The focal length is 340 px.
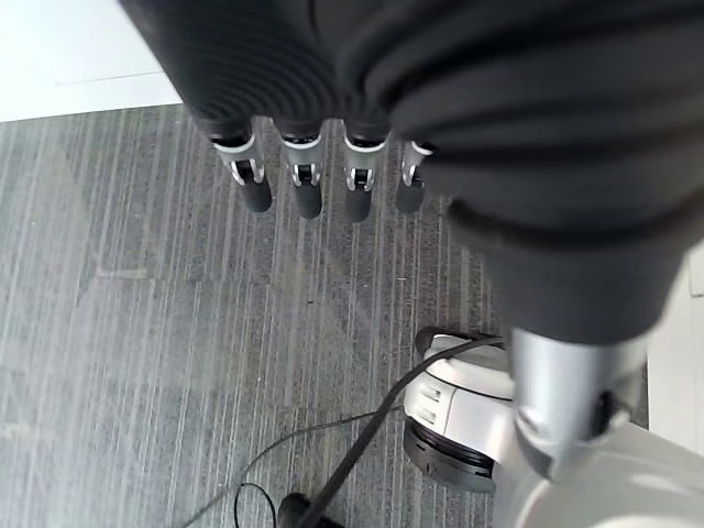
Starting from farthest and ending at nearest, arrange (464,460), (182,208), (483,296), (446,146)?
1. (182,208)
2. (483,296)
3. (464,460)
4. (446,146)

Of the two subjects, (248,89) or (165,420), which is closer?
(248,89)

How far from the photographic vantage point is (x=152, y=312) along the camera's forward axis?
715mm

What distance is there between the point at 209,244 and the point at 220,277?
7.3 centimetres

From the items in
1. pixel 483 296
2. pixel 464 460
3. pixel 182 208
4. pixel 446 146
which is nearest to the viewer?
pixel 446 146

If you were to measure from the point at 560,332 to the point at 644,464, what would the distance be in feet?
0.375

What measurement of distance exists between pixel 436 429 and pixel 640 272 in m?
0.226

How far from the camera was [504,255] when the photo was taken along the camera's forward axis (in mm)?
67

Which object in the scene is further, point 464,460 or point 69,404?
point 69,404

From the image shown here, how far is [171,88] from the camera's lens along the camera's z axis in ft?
2.337

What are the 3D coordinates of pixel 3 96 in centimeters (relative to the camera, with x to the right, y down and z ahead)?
(-80.8, -42.4, 77.0)

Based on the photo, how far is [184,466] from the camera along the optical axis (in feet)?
2.229

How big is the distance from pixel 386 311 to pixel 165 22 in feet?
1.903

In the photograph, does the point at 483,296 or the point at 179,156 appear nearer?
the point at 483,296

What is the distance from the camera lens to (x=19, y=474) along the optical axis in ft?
2.484

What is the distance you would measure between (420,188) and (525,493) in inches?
5.75

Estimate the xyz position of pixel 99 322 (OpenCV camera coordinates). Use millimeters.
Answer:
(-555, 86, 739)

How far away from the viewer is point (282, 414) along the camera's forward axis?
0.648 m

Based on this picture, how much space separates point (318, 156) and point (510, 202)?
0.111 meters

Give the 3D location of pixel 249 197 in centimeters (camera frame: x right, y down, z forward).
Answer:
(-5.2, -4.1, 16.4)

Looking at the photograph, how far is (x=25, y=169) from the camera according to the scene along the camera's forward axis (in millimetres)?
814

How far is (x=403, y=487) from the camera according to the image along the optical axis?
59.0 cm

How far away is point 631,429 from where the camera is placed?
0.161 meters
